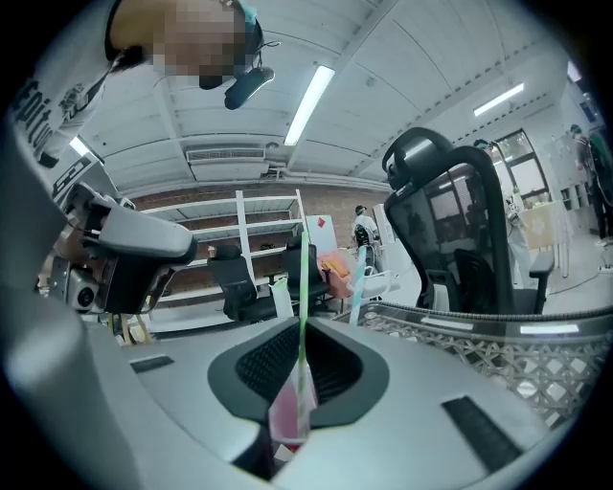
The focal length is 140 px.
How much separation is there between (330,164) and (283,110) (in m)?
1.760

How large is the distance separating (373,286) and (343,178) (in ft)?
8.892

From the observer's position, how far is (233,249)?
1.522 m

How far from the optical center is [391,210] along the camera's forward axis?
22.35 inches

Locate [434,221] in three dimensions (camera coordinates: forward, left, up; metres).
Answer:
(0.380, -0.422, 0.072)

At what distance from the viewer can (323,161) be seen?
294.2 cm

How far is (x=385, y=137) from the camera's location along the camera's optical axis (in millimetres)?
2309

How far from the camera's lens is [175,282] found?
187.8 cm

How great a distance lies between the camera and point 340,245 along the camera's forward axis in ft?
10.655

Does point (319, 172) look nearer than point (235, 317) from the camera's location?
No

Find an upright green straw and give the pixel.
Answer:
(303, 287)

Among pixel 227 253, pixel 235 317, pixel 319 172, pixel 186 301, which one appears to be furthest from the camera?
pixel 319 172

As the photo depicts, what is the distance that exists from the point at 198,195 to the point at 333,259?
2.657m

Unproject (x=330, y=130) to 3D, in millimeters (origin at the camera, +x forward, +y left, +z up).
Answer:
(2080, -431, 1923)

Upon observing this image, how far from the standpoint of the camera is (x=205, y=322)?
6.597 ft

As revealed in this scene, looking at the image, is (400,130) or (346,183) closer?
(400,130)

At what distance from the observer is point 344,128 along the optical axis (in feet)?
6.751

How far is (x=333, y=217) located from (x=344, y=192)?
843mm
